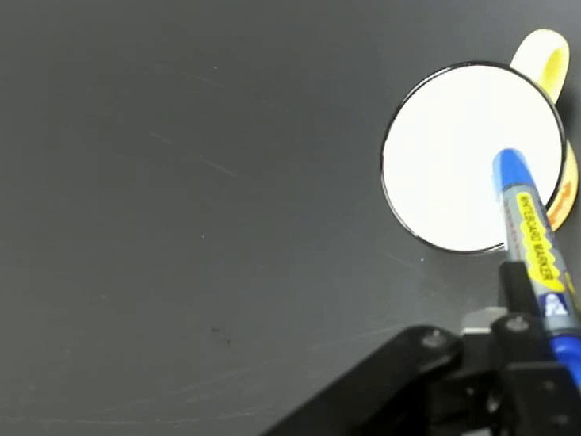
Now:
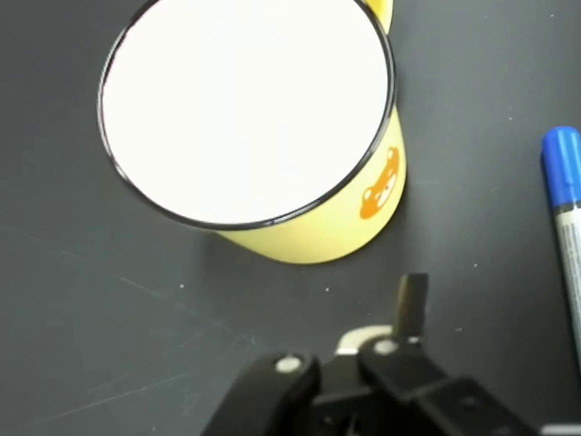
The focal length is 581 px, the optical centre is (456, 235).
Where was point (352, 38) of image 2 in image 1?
[537, 120]
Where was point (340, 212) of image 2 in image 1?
hidden
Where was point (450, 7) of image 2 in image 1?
out of view
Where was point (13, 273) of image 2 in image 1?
[322, 245]
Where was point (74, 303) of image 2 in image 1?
[359, 266]
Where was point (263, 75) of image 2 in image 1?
[479, 146]
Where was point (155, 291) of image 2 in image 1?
[407, 261]
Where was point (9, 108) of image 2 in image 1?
[309, 131]
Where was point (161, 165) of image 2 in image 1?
[420, 209]
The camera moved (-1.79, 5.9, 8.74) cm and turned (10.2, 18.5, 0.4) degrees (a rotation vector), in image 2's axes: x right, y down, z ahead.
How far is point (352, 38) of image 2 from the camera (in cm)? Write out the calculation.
Same point in image 1: (537, 120)
Lens distortion: small
Corrected for the turn = (537, 120) rotated by (-10.2, -18.5, -0.4) degrees = (347, 225)
Shift in y = 225 - 38 = 187 px
Pixels from centre = 225 - 235 = -10 px
Depth = (focal length * move down - pixels from centre * move ahead) / shift = (581 * 5.9 - (-10) * 8.74) / 187 = (3427.9 - (-87.4)) / 187 = 3515.3 / 187 = 18.8 cm
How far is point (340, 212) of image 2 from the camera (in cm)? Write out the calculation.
Same point in image 1: hidden, so can't triangulate
Depth ~ 19.0 cm
